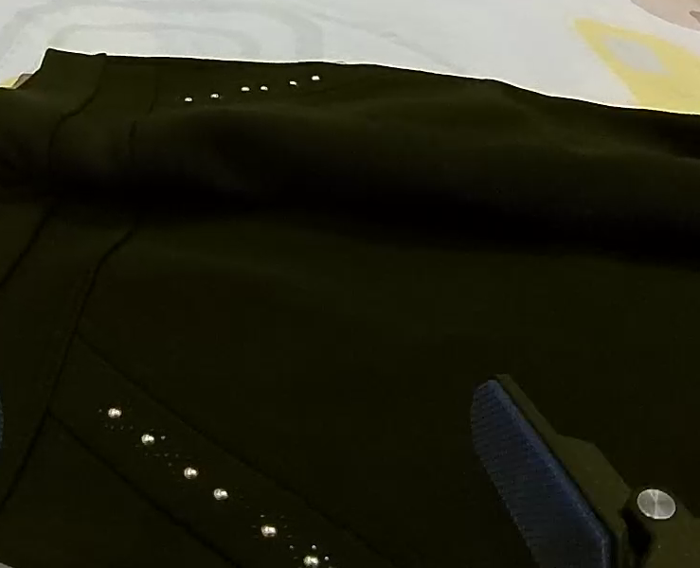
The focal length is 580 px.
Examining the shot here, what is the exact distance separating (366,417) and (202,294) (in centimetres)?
7.8

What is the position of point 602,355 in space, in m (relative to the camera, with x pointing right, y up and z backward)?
(0.108, -0.032, -0.230)

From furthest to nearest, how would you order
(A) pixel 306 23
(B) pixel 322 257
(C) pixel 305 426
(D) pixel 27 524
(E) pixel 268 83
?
(A) pixel 306 23 > (E) pixel 268 83 > (B) pixel 322 257 > (C) pixel 305 426 > (D) pixel 27 524

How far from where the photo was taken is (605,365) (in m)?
0.226

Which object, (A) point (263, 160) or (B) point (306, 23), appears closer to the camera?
(A) point (263, 160)

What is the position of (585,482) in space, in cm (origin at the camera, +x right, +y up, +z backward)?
(3.8, -3.2, -8.4)

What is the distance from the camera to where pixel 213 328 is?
0.208m

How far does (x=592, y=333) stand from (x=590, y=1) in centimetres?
47.6

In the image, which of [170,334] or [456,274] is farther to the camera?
[456,274]

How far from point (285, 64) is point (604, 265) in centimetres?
21.9

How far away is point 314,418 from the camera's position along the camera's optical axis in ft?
0.631

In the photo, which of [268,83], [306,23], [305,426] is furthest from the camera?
[306,23]

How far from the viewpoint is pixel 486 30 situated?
432 mm

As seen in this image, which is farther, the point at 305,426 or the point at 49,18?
the point at 49,18

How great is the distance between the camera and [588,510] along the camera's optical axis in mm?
79

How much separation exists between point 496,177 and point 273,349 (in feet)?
0.419

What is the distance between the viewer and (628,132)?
33.4 cm

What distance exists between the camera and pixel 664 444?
0.206 m

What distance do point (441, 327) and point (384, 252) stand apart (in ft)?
0.141

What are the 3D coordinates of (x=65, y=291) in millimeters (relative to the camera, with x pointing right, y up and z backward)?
(-109, -4, -206)

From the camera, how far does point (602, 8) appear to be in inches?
21.28

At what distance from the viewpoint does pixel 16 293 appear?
0.656 feet
